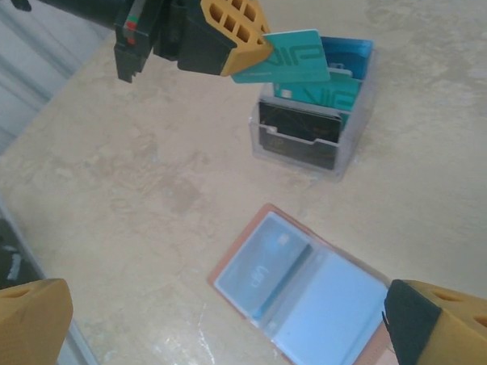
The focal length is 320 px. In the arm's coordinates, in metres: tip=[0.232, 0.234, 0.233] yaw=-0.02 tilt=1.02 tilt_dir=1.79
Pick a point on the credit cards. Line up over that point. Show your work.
Credit cards: at (293, 56)
Going straight down, the gripper lands at: (320, 334)
Error right in the image ≈ 0.021 m (as if seen from straight overhead; perspective puts the point's pixel left of the landing spot)
Error up in the image ≈ 0.178 m
Image right, in the arm's axes = (cos(yaw), sin(yaw)) = (cos(-0.02), sin(-0.02)) = (1.000, -0.020)
Image up, in the arm's axes = (-sin(yaw), cos(yaw)) = (0.020, 1.000)
Move = error right × image right + error up × image up = 0.021 × (1.000, -0.020) + 0.178 × (0.020, 1.000) = (0.025, 0.178) m
Target = tip + move = (0.232, 0.234) + (0.025, 0.178) = (0.257, 0.412) m
Distance to move = √(0.025² + 0.178²) = 0.180 m
Already lined up (within 0.02 m)? 0.180 ≥ 0.02, so no
